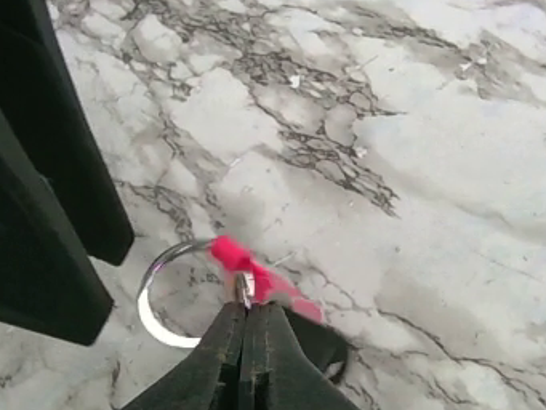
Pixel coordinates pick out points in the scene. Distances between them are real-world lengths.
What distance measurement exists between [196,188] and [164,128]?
41 mm

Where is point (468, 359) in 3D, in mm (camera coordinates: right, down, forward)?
(76, 60, 240)

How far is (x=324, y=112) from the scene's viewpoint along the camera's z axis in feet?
1.024

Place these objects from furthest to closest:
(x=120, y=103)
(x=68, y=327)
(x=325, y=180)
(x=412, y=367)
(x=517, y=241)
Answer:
(x=120, y=103)
(x=325, y=180)
(x=517, y=241)
(x=412, y=367)
(x=68, y=327)

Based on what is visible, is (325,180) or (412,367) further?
(325,180)

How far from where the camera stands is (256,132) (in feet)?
1.014

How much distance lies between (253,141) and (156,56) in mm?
81

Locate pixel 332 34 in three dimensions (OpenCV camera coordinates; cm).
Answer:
(3.2, -9.0, 34.0)

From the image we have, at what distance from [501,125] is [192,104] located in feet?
0.495

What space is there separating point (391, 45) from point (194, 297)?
0.552 ft

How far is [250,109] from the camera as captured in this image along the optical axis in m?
0.317

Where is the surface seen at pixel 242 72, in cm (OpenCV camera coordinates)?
(-1.6, -6.8, 33.1)

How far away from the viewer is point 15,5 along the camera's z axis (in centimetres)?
15.7

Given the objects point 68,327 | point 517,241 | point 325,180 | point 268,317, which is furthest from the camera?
point 325,180

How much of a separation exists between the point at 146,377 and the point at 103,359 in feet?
0.066

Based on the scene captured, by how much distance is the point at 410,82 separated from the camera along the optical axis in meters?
0.318

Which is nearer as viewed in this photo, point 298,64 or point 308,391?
point 308,391

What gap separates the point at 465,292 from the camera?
0.839 feet

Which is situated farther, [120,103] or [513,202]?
[120,103]

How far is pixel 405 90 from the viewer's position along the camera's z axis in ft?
1.034

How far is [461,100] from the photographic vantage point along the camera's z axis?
12.17 inches

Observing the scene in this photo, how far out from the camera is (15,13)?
0.157 m

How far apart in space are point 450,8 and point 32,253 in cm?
27.6
